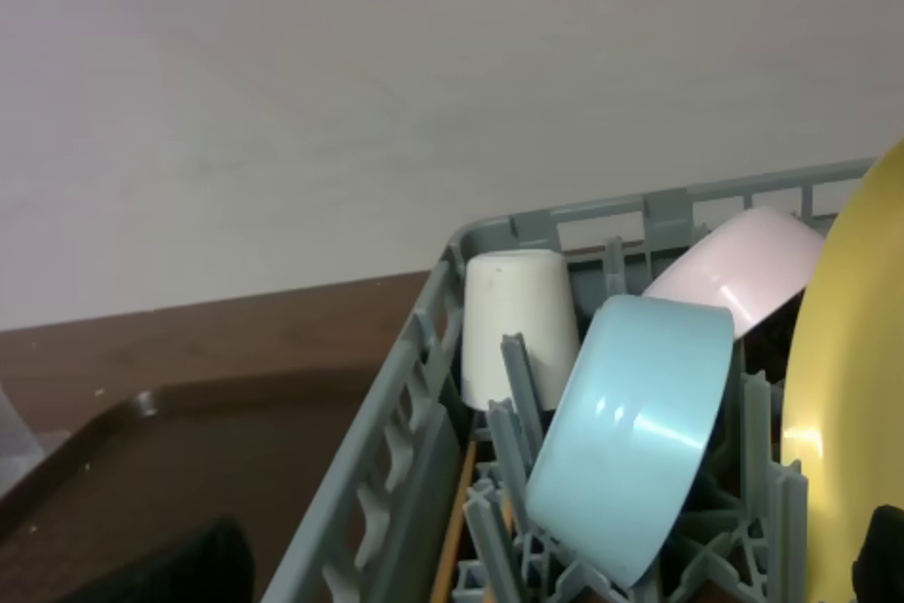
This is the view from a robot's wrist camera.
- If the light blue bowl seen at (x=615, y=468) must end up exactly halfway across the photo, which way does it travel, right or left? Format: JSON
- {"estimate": "left"}
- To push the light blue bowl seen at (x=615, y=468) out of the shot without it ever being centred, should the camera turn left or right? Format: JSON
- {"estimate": "left"}
